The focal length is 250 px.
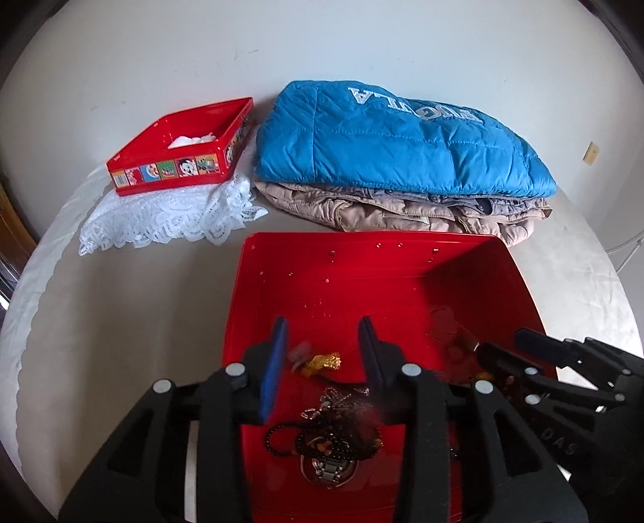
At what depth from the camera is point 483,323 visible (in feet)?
0.72

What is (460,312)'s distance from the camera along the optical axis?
230mm

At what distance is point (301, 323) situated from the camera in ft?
0.72

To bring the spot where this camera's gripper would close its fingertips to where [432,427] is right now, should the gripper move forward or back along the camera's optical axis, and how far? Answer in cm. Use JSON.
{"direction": "back", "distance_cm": 8.0}

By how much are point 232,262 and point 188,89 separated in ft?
1.46

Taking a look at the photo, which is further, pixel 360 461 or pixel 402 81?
pixel 402 81

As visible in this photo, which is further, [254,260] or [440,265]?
[440,265]

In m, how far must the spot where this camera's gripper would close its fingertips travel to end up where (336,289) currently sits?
0.12

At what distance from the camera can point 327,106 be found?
0.911ft

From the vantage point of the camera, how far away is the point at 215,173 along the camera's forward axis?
1.019 ft

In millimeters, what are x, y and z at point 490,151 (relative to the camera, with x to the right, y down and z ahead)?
(227, -155, 256)

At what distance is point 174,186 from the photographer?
31.4 centimetres

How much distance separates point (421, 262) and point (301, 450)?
0.20 metres

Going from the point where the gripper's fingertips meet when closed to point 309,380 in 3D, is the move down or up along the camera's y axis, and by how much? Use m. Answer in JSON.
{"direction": "down", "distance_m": 0.060}

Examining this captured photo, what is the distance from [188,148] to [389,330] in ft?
1.10

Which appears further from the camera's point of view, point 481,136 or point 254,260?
point 481,136

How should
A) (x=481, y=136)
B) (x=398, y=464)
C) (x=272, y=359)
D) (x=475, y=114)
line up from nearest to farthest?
(x=272, y=359) → (x=398, y=464) → (x=481, y=136) → (x=475, y=114)

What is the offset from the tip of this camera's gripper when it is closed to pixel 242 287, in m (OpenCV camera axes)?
(-0.060, -0.018, 0.045)

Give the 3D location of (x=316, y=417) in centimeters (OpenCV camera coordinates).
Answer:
(-0.5, 11.6, 16.3)

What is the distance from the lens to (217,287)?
0.24 m

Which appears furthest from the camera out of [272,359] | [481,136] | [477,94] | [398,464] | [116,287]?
[477,94]

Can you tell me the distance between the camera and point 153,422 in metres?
0.05

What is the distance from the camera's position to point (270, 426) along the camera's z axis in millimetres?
162

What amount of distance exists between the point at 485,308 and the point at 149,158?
477mm

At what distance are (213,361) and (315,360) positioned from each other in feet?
0.30

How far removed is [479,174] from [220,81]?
51.3cm

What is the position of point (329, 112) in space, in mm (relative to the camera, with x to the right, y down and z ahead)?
(7, -193, 272)
